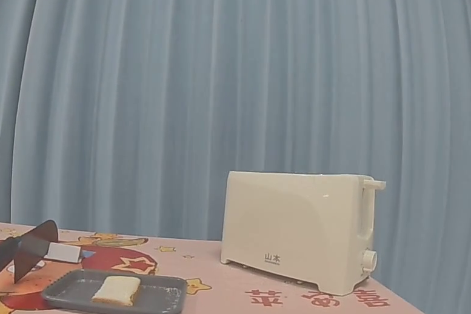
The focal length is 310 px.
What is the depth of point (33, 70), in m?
1.193
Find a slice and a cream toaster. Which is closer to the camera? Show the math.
Slice: at (117, 291), depth ≈ 34.1 cm
Cream toaster: at (299, 226), depth ≈ 42.0 cm
Compare the depths: 34.1 < 42.0
Closer to the camera: slice
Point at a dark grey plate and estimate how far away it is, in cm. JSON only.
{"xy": [162, 294], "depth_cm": 37.1}
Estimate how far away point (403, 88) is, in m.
1.128
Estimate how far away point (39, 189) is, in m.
1.238
